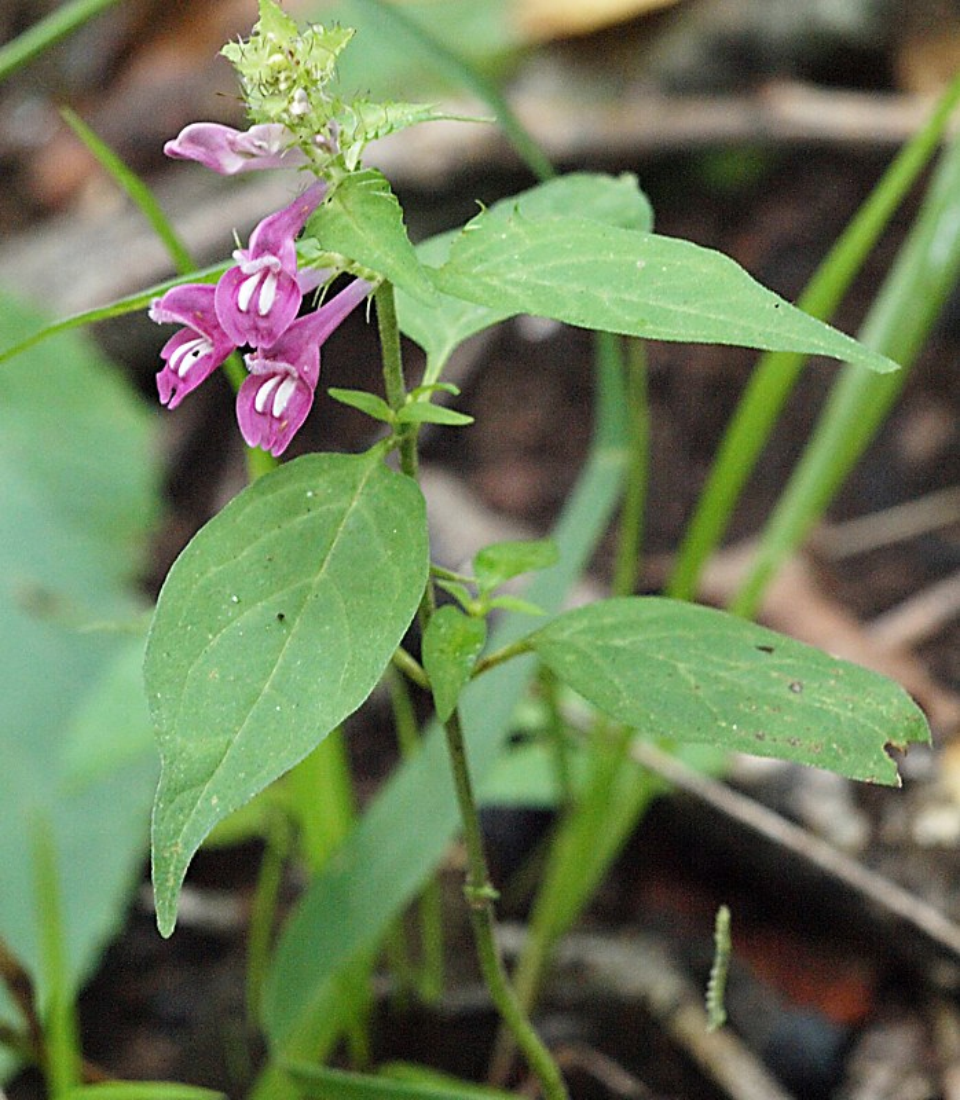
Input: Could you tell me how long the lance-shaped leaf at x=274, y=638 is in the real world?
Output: about 5.2 cm
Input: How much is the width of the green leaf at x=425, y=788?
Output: about 1.1 cm
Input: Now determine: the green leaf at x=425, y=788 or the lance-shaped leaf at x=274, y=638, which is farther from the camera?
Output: the green leaf
